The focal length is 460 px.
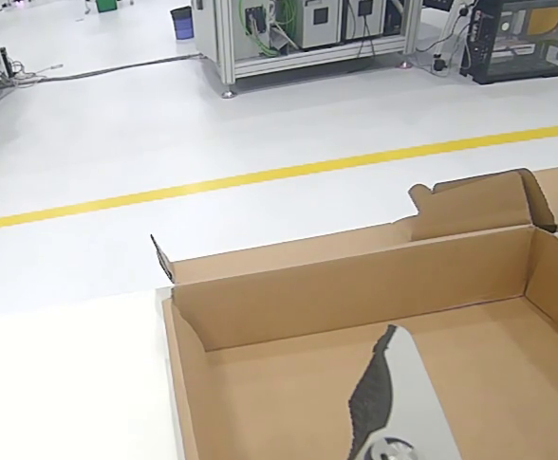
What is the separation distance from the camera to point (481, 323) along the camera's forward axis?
43.2 centimetres

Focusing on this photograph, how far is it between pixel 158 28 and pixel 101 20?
99.8 centimetres

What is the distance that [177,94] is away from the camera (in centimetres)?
315.8

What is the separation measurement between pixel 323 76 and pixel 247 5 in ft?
2.122

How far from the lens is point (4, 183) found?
7.322ft

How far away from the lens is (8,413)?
0.326 meters

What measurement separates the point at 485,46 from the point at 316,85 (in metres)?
0.915

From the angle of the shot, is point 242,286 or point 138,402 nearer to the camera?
point 138,402

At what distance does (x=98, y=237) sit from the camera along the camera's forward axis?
179.0 cm

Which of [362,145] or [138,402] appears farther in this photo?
[362,145]

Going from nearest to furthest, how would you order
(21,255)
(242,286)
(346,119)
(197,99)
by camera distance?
(242,286), (21,255), (346,119), (197,99)

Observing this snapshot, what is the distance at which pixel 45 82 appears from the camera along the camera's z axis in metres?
3.680

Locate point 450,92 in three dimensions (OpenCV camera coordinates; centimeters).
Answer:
(89.9, -73.2, 292.2)

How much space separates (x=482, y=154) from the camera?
2.312 meters

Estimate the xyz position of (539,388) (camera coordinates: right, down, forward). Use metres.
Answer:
(0.188, 0.117, 0.373)

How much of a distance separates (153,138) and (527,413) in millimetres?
2503

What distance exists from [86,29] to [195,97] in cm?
262.1

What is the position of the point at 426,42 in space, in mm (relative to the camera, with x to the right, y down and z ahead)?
(932, -1218, 3530)

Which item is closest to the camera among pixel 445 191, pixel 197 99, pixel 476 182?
pixel 476 182

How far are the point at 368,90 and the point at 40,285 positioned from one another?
2.209 meters

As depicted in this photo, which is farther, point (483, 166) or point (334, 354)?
point (483, 166)

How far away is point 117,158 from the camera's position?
7.902 feet

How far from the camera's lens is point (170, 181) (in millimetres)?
2175
